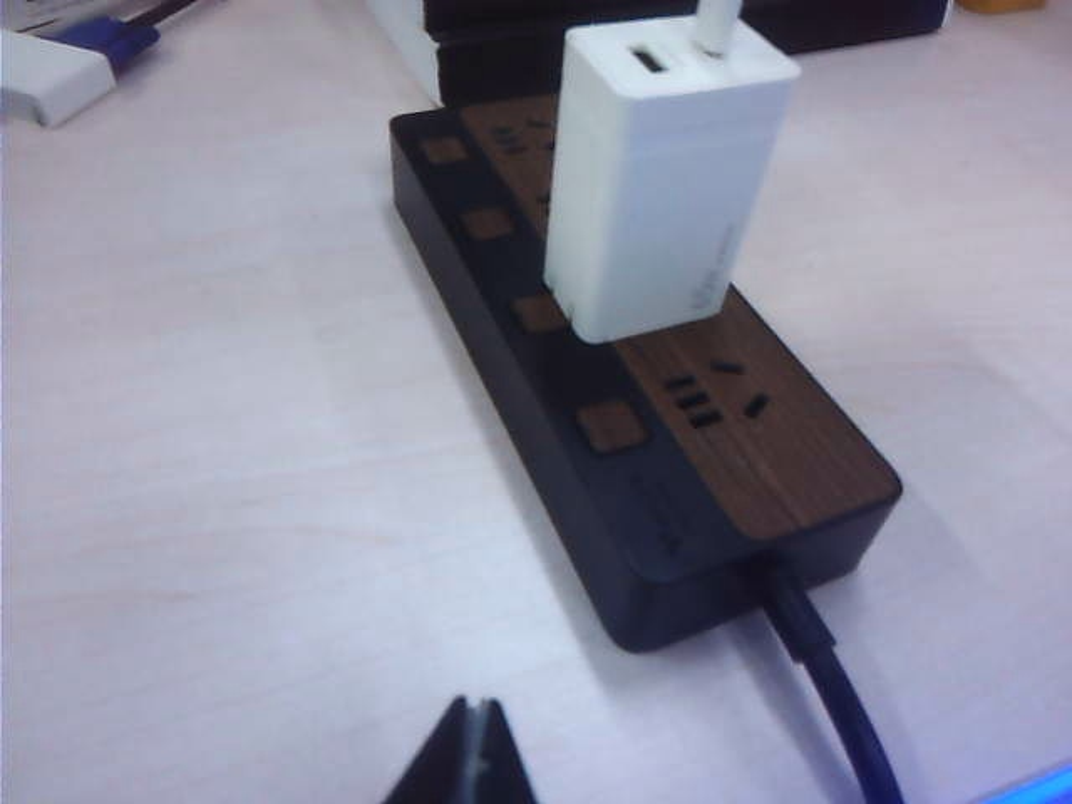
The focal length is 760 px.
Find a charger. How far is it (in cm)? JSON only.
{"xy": [662, 186], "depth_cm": 16.8}
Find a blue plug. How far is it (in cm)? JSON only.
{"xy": [114, 39], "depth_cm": 33.1}
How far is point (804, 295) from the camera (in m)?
0.27
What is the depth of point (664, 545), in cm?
16.1
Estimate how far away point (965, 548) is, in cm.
20.3
